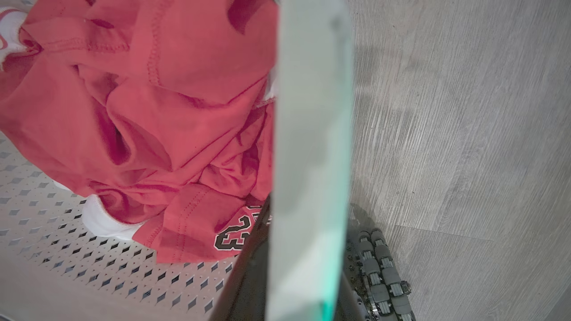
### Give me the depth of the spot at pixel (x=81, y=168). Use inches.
6.3 inches

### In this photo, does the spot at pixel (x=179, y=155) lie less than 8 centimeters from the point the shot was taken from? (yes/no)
no

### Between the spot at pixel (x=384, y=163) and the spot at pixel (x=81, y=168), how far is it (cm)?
41.1 centimeters

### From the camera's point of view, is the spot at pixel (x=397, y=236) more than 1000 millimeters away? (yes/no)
no

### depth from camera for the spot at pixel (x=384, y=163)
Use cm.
39.8 centimeters

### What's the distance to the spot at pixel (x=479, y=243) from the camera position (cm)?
40.8 centimeters

